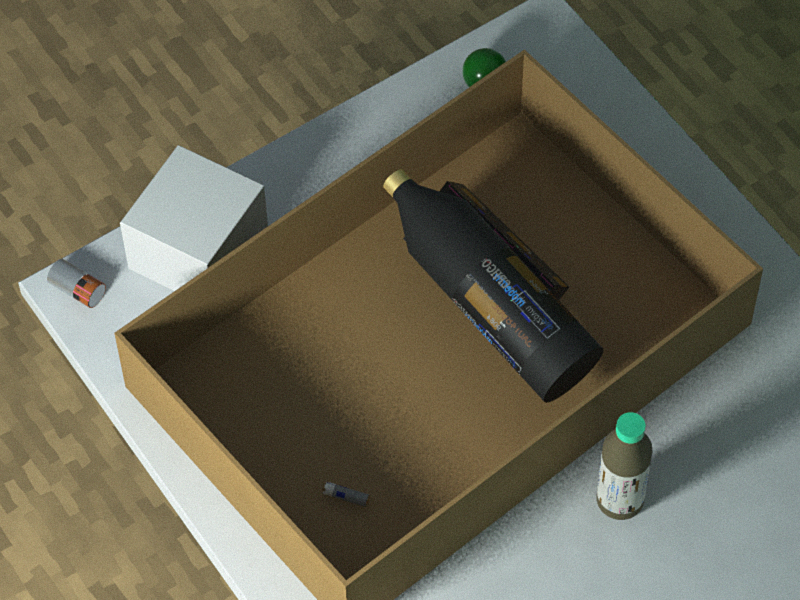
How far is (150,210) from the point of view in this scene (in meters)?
2.842

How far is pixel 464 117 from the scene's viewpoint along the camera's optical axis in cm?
293.5

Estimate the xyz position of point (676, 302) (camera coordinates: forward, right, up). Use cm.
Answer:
(288.4, 32.0, -0.3)

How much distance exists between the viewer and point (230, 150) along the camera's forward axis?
12.355 feet

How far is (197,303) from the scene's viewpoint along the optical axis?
2805mm

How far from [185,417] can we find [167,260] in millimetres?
231

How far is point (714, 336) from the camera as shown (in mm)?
2814

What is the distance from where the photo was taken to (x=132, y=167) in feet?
12.306

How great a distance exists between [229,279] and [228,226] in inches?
2.43

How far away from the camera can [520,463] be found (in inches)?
105.14

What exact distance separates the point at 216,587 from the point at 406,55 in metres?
0.938

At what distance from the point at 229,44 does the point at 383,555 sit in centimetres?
146.4

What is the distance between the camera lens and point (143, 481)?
3.472m

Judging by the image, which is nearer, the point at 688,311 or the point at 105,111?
the point at 688,311

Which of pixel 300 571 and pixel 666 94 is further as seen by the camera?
pixel 666 94

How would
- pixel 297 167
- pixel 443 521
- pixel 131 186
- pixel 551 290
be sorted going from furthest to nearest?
pixel 131 186 > pixel 297 167 > pixel 551 290 > pixel 443 521

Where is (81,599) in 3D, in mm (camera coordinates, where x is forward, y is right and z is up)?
(3379, -432, -406)

